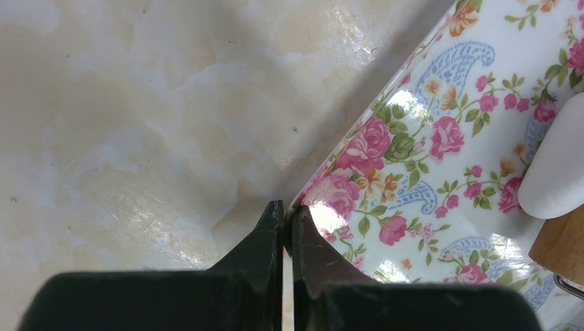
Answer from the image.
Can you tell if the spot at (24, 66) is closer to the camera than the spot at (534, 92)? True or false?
true
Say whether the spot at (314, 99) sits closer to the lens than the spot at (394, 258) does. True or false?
true
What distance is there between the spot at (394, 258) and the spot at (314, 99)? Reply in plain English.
The distance from the spot at (394, 258) to the spot at (314, 99) is 90 mm.
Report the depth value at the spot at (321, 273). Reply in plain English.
The z-distance from the camera to the spot at (321, 273) is 75 mm.
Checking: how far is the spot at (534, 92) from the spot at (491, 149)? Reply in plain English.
The distance of the spot at (534, 92) from the spot at (491, 149) is about 32 mm.
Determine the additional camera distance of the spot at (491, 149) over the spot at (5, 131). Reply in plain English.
The camera's distance to the spot at (491, 149) is greater than its distance to the spot at (5, 131) by 39 mm.
